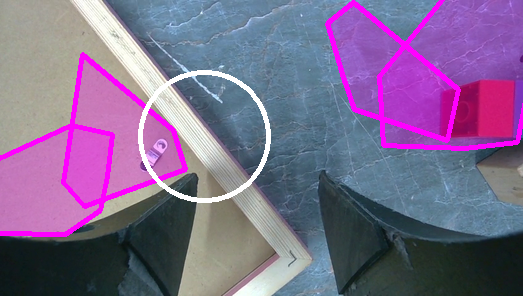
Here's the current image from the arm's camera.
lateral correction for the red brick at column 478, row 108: Right
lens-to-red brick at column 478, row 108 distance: 14.7 cm
